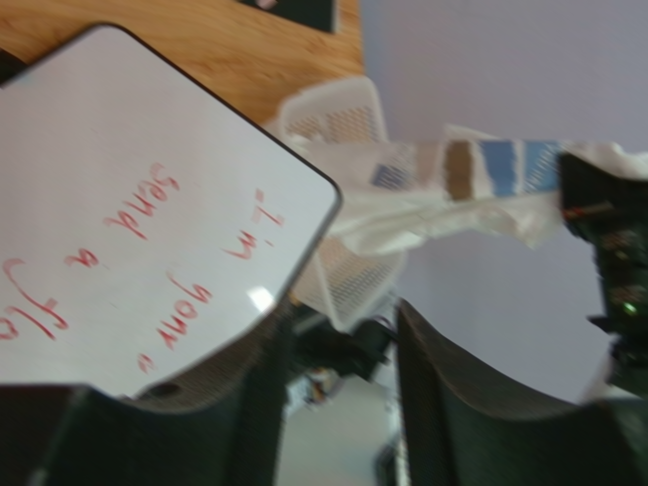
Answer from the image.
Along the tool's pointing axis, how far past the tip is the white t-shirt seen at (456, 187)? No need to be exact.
12 inches.

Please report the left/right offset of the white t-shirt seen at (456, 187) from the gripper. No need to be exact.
5 inches to the right.

